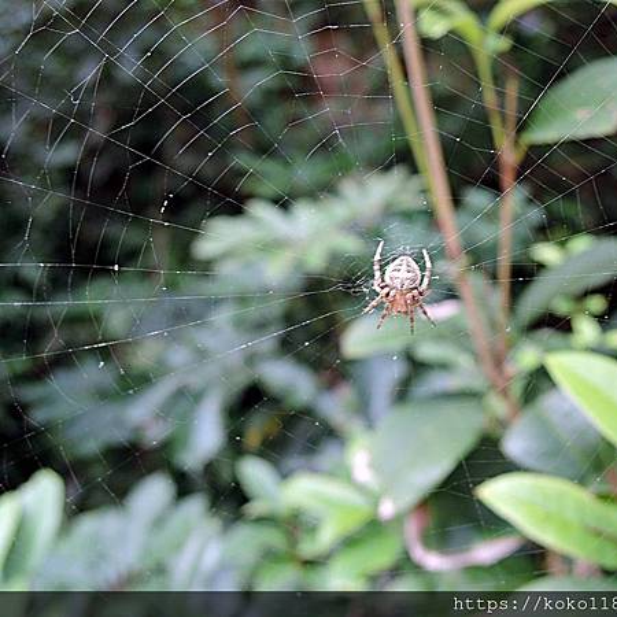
### If I drew a straight line from the twig at (507,204) to the green leaf at (608,96), how long would it be?
5.5 cm

### How far does the green leaf at (608,96) lie from the point of view of this shot?
42.9 cm

### depth from camera for the twig at (507,204)
45.7 cm

